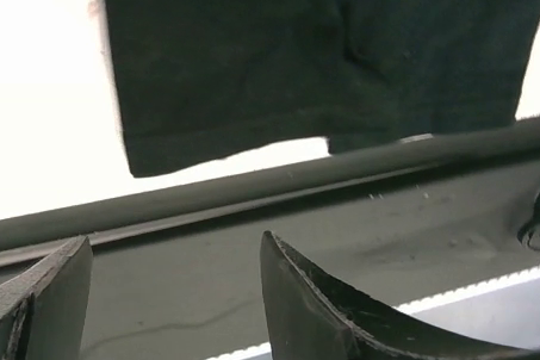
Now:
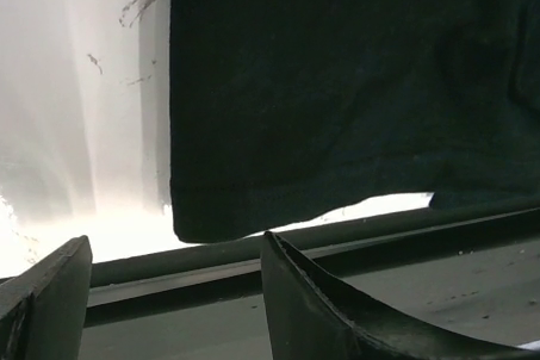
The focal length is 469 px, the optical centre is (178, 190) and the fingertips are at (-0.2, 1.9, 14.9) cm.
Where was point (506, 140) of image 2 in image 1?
[356, 91]
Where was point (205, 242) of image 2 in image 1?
[151, 176]
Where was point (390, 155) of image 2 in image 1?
[281, 110]
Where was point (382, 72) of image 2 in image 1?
[257, 49]
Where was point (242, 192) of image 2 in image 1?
[171, 137]
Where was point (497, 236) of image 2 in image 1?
[401, 183]
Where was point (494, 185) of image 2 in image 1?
[364, 128]
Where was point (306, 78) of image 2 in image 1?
[203, 55]
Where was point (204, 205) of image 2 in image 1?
[145, 147]
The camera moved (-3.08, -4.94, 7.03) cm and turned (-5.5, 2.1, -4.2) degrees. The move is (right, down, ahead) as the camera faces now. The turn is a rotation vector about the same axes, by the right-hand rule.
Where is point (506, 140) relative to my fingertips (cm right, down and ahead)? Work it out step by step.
Same point in image 1: (356, 91)
Lens distortion: small
With the camera's turn undone = (356, 91) rotated by (5.5, -2.1, 4.2) degrees = (349, 58)
Shift in x = 349 - 506 = -157 px
Pixels from centre = 349 - 178 = 171 px
Depth = (focal length × move right - pixels from centre × move ahead) / shift = (469 × (-3.08) - 171 × 7.03) / (-157) = (-1444.52 - 1202.13) / (-157) = -2646.65 / (-157) = 16.9 cm
Right of the camera ≈ 12.0 cm
Down from the camera ≈ -1.8 cm
From the fingertips = (right, down, depth) - fingertips = (12.0, -1.8, 16.9) - (-0.2, 1.9, 14.9) = (12.2, -3.7, 2.0) cm
Would the fingertips close on that exact spot? no
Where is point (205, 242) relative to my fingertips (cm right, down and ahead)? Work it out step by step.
Same point in image 1: (151, 176)
Lens distortion: small
With the camera's turn undone = (151, 176) rotated by (5.5, -2.1, 4.2) degrees = (136, 128)
Shift in y = 128 - 242 = -114 px
Pixels from centre = 128 - 190 = -62 px
Depth = (focal length × move down - pixels from centre × move ahead) / shift = (469 × (-4.94) - (-62) × 7.03) / (-114) = (-2316.86 - (-435.86)) / (-114) = -1881 / (-114) = 16.5 cm
Right of the camera = (x - centre x) × depth / focal length = (205 - 178) × 16.5 / 469 = 0.9 cm
Down from the camera = (y - centre y) × depth / focal length = (242 - 190) × 16.5 / 469 = 1.8 cm
From the fingertips = (right, down, depth) - fingertips = (0.9, 1.8, 16.5) - (-0.2, 1.9, 14.9) = (1.1, -0.1, 1.6) cm
Would the fingertips close on that exact spot? maybe
